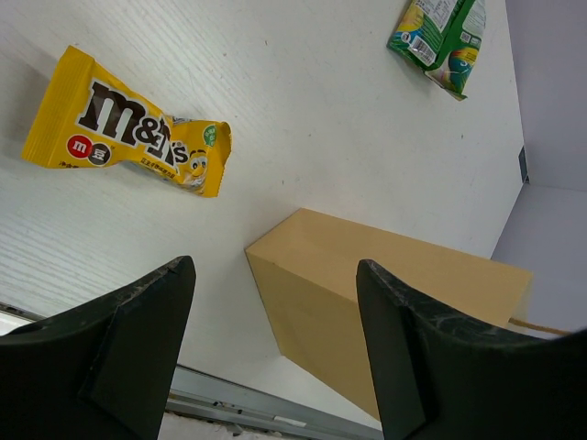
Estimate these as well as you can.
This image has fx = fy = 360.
[request] Does the end effector need a leftward or rightward shift to align with the yellow packet at pixel column 93, row 123?
A. left
B. right
[reply] A
[request] How far left or right of the fingertips is the pale green packet at pixel column 438, row 34?
A. right by 18.2 centimeters
B. left by 18.2 centimeters
[reply] A
[request] Would moving the gripper 80 centimeters in its pointing direction leave it still before the pale green packet at pixel column 438, row 34?
A. No
B. Yes
[reply] A
